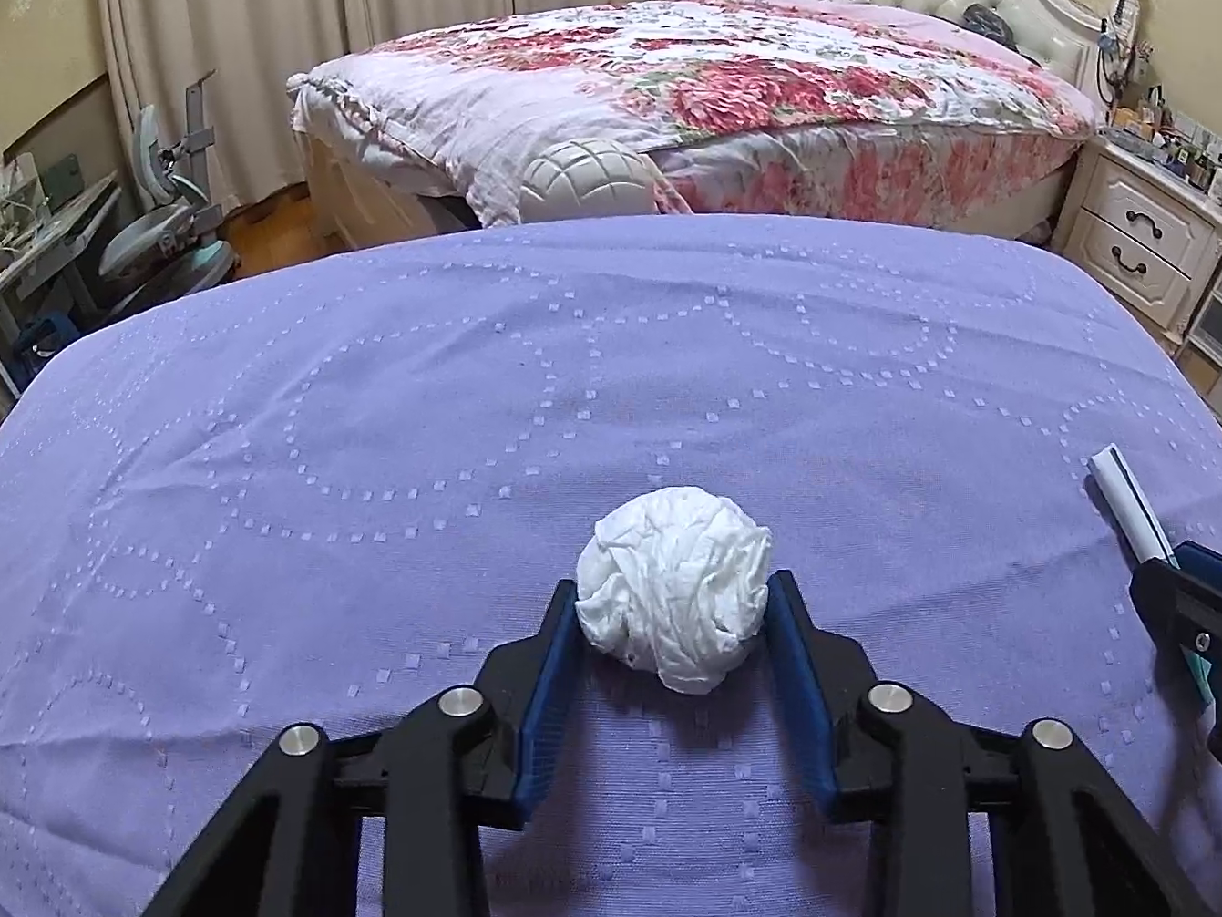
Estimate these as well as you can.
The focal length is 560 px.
Operator: What gripper opening do I need for the white tissue @ (x=672, y=569)? Tell me briefly.
Robot: The white tissue @ (x=672, y=569): about 1.5 inches.
Operator: How far away from the viewer does the white tissue @ (x=672, y=569) sit? Tell me briefly.
Robot: The white tissue @ (x=672, y=569) sits about 4.1 inches away.
